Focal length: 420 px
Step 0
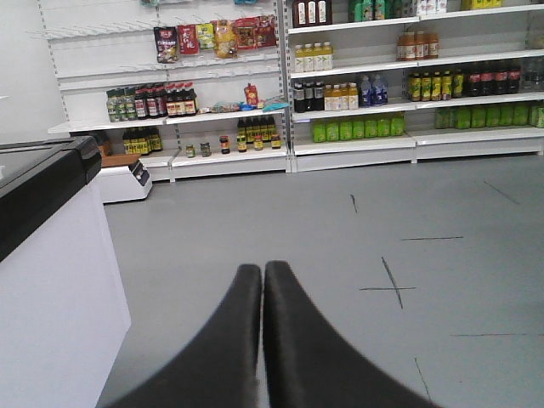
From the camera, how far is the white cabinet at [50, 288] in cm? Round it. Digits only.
74
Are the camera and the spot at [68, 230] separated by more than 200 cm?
No
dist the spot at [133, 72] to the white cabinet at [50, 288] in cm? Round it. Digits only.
289
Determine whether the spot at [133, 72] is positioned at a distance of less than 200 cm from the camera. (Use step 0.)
No
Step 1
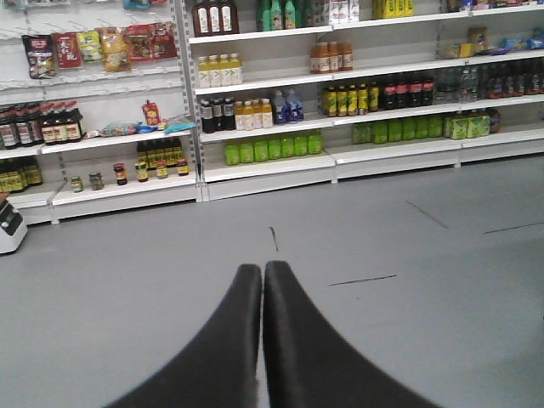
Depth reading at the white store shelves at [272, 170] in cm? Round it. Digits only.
277
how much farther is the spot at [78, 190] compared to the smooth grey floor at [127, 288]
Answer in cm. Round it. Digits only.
85
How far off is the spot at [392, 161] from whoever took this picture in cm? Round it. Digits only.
288
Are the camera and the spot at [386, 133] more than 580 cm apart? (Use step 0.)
No
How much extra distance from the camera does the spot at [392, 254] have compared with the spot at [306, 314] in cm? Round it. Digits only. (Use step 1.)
184
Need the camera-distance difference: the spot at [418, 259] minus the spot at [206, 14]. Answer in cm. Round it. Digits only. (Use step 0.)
-131
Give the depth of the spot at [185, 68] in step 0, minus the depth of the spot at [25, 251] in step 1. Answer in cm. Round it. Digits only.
102
